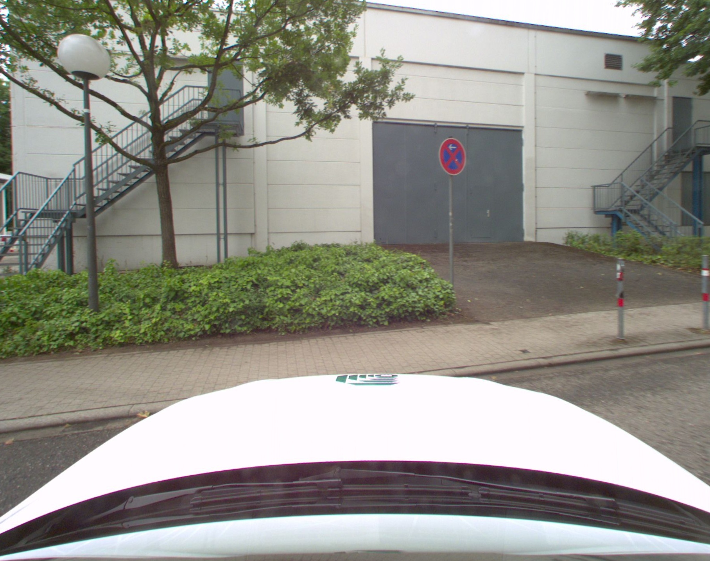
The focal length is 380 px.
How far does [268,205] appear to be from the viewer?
11880 millimetres

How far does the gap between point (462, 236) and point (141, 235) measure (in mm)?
10390

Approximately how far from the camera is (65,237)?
32.8ft

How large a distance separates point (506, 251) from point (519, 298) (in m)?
4.73

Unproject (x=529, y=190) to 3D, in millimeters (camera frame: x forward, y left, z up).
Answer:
(13704, -6537, 3296)

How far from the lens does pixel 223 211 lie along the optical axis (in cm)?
1102

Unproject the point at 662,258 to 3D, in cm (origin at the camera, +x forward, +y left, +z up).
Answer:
(964, -795, 57)

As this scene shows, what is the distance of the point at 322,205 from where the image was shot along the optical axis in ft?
40.2

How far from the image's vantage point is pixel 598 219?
14.6 m

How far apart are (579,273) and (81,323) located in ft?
30.8

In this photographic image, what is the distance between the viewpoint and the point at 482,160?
13.3m

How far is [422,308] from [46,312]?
17.3 feet

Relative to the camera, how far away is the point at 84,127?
4.82m

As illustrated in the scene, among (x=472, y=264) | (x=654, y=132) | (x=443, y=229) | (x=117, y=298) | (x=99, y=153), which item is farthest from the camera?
(x=654, y=132)

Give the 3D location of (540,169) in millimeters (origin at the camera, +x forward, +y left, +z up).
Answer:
(13760, -7004, 4111)

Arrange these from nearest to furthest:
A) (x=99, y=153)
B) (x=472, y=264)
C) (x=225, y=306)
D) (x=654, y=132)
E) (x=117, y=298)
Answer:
(x=225, y=306) → (x=117, y=298) → (x=472, y=264) → (x=99, y=153) → (x=654, y=132)

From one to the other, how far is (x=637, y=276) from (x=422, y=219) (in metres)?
6.46

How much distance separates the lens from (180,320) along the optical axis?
5.17 metres

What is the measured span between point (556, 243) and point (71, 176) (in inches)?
639

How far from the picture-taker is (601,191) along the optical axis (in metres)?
14.4

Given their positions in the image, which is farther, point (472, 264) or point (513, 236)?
point (513, 236)

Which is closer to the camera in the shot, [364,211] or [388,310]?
[388,310]

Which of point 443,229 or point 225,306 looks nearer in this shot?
point 225,306
